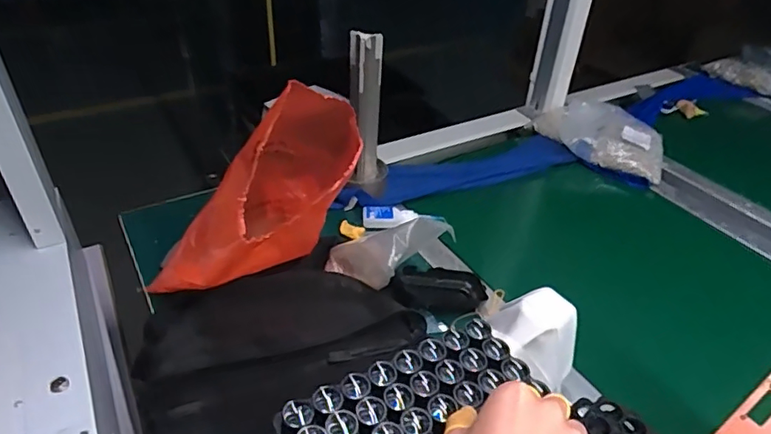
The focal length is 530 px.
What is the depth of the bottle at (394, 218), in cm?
79.4
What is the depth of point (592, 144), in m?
0.982
